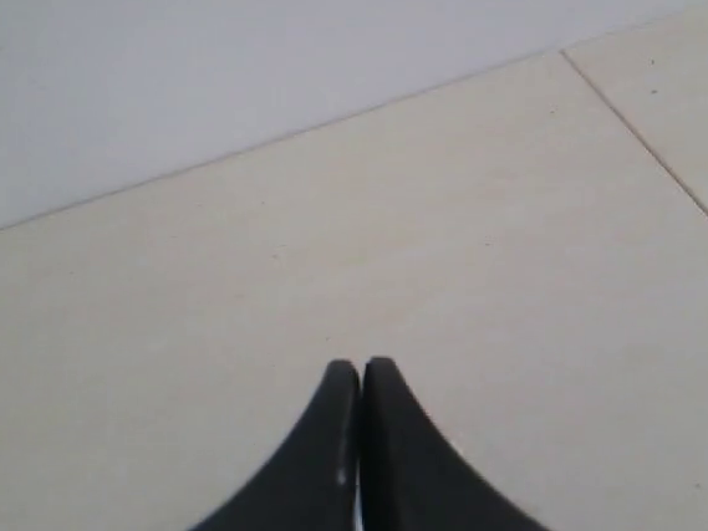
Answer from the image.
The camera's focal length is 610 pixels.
**Tell me the distance from the camera to the spot at pixel (264, 251). [cm]**
Around 39.0 cm

**closest to cam between the spot at pixel (556, 440) and the spot at pixel (512, 185)?**
The spot at pixel (556, 440)

**How far back is the spot at pixel (660, 55) relative to the spot at pixel (628, 424), as seen by the camera in cm?**
Around 13.9 cm

**Along the viewing direction, how far away is the spot at pixel (242, 54) in cm?**
Around 35.8 cm

**How far off is the spot at pixel (377, 65) from whoever took this picture in cm?**
Around 40.4 cm

